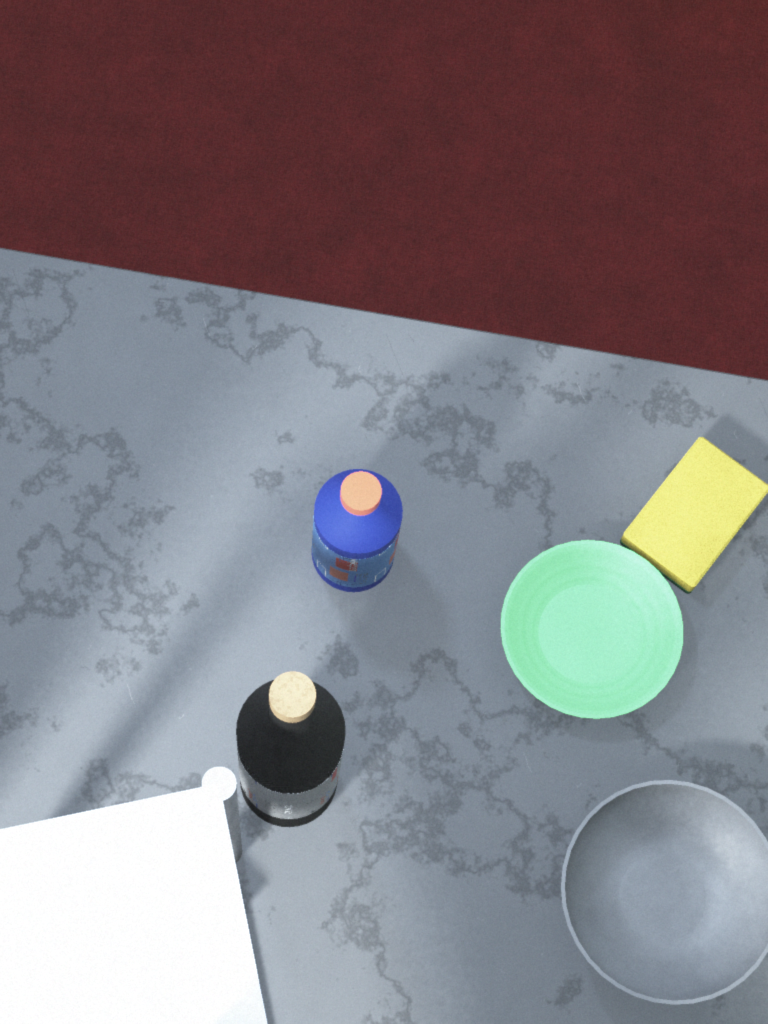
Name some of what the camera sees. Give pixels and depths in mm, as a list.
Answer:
- bowl (668, 892): 1607 mm
- plate (592, 629): 1667 mm

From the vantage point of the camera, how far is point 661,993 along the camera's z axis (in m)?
1.56

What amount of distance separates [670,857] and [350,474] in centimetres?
39.4

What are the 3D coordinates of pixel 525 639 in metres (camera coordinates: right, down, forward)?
(0.112, 0.101, 1.655)

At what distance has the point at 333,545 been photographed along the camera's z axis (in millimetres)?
1565

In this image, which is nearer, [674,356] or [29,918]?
[29,918]

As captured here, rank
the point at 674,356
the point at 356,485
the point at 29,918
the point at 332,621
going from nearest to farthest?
the point at 29,918 → the point at 356,485 → the point at 332,621 → the point at 674,356

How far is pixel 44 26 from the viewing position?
2809 millimetres

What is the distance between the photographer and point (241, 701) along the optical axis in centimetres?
163.8

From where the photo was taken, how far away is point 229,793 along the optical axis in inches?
52.05

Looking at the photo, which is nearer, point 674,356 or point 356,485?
point 356,485

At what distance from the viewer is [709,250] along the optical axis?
2760 mm

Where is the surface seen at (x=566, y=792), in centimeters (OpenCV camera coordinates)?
(14.3, 21.9, 163.0)

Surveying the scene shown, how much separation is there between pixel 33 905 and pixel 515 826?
0.46 metres

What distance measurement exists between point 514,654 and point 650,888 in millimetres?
208

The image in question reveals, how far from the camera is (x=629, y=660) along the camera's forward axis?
5.448ft

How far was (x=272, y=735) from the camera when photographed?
1.40 m

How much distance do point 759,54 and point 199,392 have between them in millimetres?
1421
